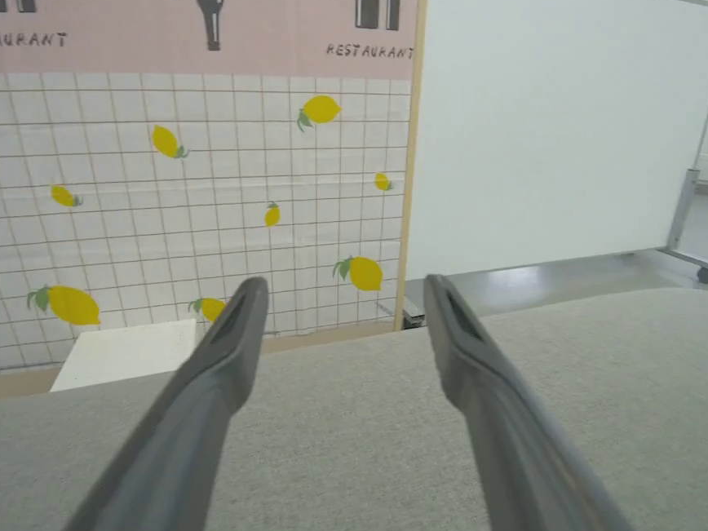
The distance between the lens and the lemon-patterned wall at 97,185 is 66 centimeters.
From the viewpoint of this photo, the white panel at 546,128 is 113 centimeters away.
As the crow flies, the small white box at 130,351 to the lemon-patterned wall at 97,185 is 30 centimeters.
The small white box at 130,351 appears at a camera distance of 71 centimeters.
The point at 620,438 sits 28 centimeters from the camera.
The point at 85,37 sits 58 centimeters from the camera.
